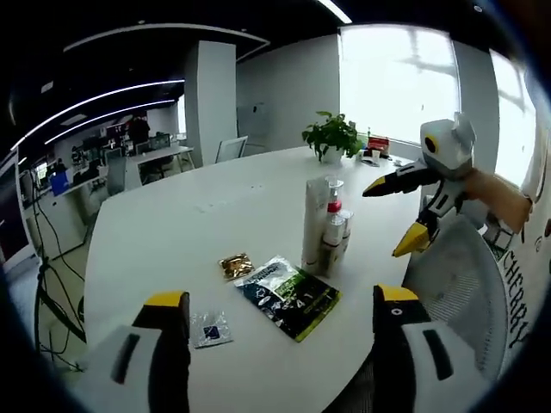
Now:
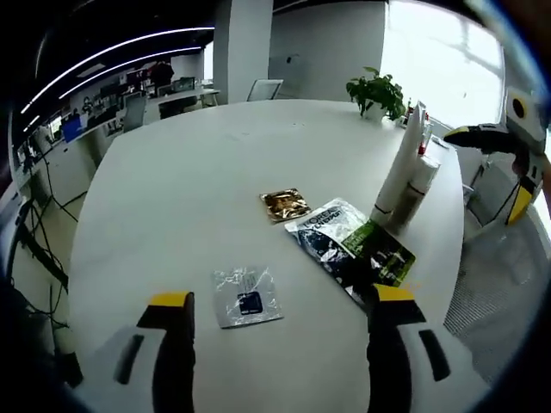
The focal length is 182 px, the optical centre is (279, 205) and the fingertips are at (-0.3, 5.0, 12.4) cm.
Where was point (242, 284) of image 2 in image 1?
[206, 321]
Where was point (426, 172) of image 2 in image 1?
[333, 229]
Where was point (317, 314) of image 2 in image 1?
[255, 340]
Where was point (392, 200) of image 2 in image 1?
[312, 254]
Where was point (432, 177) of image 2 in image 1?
[341, 231]
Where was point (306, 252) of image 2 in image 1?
[249, 300]
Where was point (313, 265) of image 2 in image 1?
[253, 309]
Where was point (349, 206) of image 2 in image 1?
[285, 261]
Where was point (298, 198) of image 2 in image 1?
[246, 260]
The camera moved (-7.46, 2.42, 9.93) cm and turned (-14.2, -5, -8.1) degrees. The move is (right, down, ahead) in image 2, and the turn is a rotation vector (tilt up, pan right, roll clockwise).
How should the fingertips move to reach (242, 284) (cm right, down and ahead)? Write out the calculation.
Match in image 1: (206, 321)
Lens distortion: too large to triangulate
Estimated depth ≈ 17.2 cm
Right of the camera ≈ -3.8 cm
Down from the camera ≈ 8.1 cm
Offset = (right, down, depth) - fingertips = (-3.8, 8.1, 17.2) - (-0.3, 5.0, 12.4) = (-3.5, 3.1, 4.8) cm
Between the fingers? no
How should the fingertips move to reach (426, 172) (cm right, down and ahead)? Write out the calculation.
Match in image 1: (333, 229)
Lens distortion: too large to triangulate
Estimated depth ≈ 16.6 cm
Right of the camera ≈ 18.0 cm
Down from the camera ≈ -4.1 cm
Offset = (right, down, depth) - fingertips = (18.0, -4.1, 16.6) - (-0.3, 5.0, 12.4) = (18.3, -9.1, 4.2) cm
Between the fingers? no
